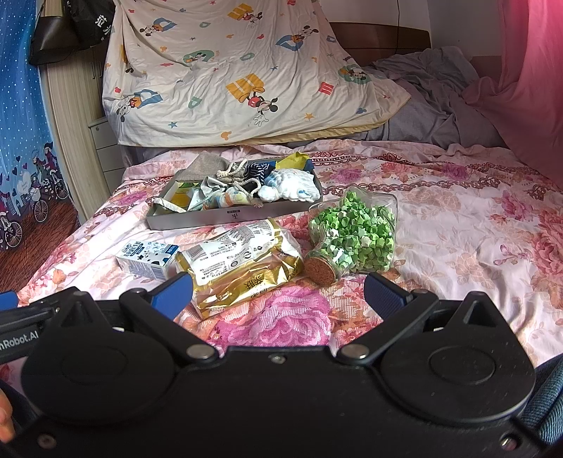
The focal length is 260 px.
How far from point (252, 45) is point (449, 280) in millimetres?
984

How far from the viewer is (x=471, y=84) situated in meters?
0.804

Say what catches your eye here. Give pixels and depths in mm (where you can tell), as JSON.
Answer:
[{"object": "gold snack bag", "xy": [243, 262]}, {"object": "grey tray", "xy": [225, 216], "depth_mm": 465}, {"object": "grey blanket", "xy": [433, 99], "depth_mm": 772}, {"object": "white-blue cloth", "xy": [294, 184]}, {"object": "white milk carton", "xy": [148, 259]}]

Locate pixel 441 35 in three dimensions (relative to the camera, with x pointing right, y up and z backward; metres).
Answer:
(0.921, 1.045, -1.022)

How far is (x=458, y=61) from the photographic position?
0.865 m

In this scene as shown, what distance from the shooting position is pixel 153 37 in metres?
0.851

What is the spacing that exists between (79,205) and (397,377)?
57.14 inches

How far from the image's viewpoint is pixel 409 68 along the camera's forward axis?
38.07 inches

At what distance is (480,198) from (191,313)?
2.126 ft

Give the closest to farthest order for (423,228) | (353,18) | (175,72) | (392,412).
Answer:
(392,412) < (423,228) < (175,72) < (353,18)

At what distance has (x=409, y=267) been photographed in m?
0.369

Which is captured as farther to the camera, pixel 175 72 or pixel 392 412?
pixel 175 72

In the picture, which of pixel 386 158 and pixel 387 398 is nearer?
pixel 387 398

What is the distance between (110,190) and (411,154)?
136.6 cm

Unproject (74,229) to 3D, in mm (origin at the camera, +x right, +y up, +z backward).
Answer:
(-1021, -70, -986)

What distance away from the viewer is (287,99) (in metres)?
0.700

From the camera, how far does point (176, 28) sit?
0.898 meters

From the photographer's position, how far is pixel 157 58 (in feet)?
2.795
